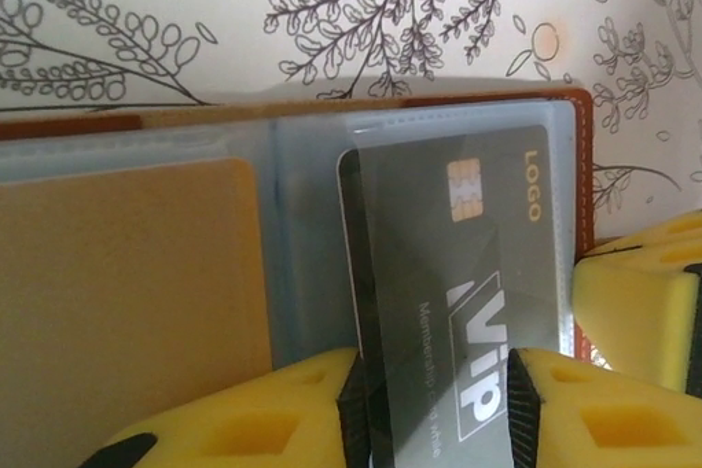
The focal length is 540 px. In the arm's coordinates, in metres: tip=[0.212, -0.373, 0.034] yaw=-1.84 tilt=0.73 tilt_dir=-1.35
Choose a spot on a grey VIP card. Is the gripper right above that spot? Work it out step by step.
Grey VIP card: at (448, 220)
Spot straight below the gripper: (423, 362)
Error right in the picture ≈ 0.006 m
Error up in the picture ≈ 0.026 m
Picture right, in the arm's axes = (cos(yaw), sin(yaw)) = (cos(-1.84), sin(-1.84)) = (-0.266, -0.964)
Picture up, in the arm's axes = (-sin(yaw), cos(yaw)) = (0.964, -0.266)
Move = error right × picture right + error up × picture up = 0.006 × (-0.266, -0.964) + 0.026 × (0.964, -0.266) = (0.023, -0.013) m
Target = tip + move = (0.212, -0.373) + (0.023, -0.013) = (0.235, -0.386) m
Distance to move = √(0.023² + (-0.013)²) = 0.026 m
Lined up (within 0.02 m)? 0.026 ≥ 0.02, so no
